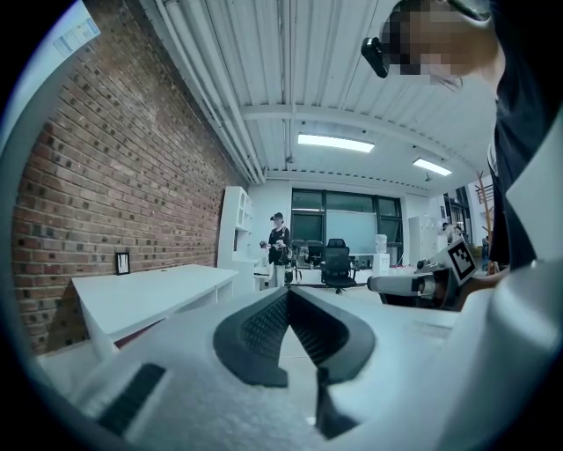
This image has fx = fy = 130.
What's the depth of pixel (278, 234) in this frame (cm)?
Pixel (278, 234) sits about 223 centimetres away.
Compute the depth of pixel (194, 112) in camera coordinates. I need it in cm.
Roughly 108 centimetres from the viewpoint.
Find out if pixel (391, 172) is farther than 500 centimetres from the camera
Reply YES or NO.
NO
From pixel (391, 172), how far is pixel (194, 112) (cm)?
Close to 417 centimetres.
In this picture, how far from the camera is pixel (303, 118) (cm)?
I'd say 154 centimetres.
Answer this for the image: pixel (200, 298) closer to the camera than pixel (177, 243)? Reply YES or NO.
YES
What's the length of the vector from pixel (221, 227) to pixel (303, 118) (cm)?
199 centimetres or so.
